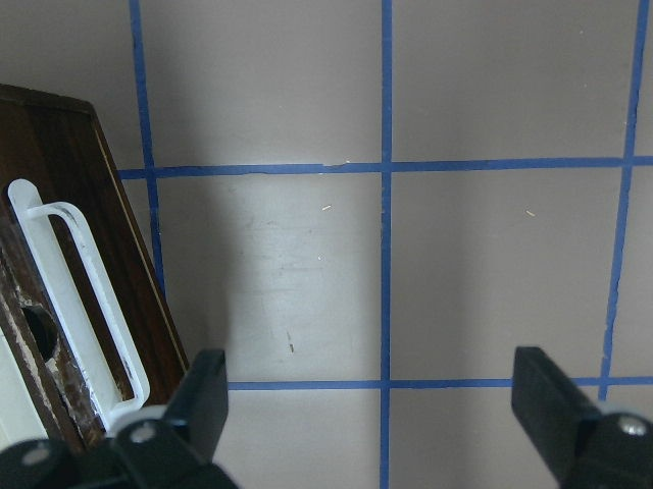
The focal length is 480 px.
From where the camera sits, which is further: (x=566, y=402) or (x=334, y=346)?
(x=334, y=346)

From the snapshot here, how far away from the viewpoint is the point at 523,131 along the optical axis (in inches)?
18.19

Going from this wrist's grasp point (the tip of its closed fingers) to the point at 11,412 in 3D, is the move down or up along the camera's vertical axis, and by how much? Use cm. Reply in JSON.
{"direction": "down", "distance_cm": 6.2}

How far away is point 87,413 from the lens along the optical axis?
1.090 ft

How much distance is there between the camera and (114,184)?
464 mm

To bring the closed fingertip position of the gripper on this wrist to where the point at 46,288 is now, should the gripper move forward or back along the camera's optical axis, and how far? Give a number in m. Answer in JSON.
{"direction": "forward", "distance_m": 0.164}

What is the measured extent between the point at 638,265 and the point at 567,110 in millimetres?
176

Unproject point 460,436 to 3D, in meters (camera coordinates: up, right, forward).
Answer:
(-0.216, 0.141, 0.531)

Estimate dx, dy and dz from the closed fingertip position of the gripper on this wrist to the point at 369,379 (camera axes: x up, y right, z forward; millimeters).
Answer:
(-110, 27, 359)

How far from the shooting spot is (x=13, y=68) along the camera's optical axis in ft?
1.50

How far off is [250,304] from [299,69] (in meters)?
0.24

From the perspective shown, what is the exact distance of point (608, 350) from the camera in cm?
50.7

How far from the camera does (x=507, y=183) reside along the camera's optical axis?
0.47m

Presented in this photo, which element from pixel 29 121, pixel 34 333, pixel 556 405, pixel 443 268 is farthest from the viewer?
pixel 443 268

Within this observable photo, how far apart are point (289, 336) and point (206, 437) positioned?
0.39 metres

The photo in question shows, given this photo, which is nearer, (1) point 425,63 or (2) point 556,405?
(2) point 556,405

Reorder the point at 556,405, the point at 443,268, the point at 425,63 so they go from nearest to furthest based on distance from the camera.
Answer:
1. the point at 556,405
2. the point at 425,63
3. the point at 443,268

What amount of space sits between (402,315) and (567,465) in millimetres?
396

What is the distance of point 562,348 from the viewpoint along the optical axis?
50.7 centimetres

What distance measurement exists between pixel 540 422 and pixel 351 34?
0.41 metres

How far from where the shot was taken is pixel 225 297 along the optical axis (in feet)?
1.65

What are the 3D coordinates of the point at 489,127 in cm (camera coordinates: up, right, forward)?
(11.2, 15.0, 46.2)

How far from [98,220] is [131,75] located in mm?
147

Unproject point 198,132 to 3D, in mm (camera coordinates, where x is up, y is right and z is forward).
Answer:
(108, -133, 468)

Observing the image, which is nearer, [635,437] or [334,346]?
[635,437]

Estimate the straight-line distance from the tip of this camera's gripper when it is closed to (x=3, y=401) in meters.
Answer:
0.24

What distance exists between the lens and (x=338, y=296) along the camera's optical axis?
1.640 feet
